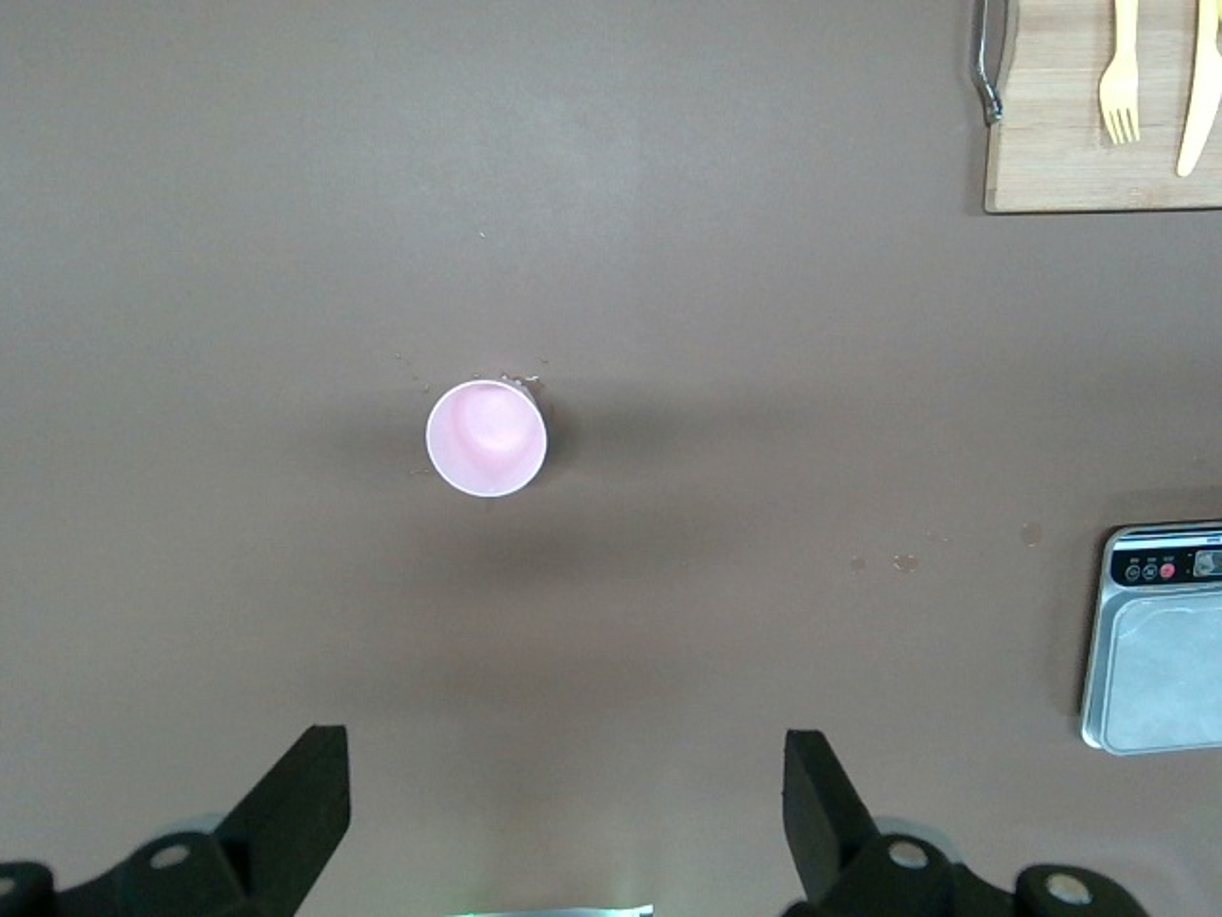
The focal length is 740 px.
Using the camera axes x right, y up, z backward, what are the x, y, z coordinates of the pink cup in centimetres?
(-9.3, 2.3, -52.9)

